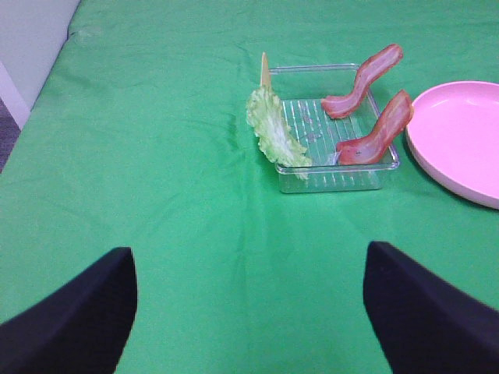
### How far is the lettuce at column 277, row 144 beyond where the jaws currently end, along the gripper axis?
304 mm

### Can you see if the lettuce at column 277, row 144 is left of the fingertips? Return a boolean.
False

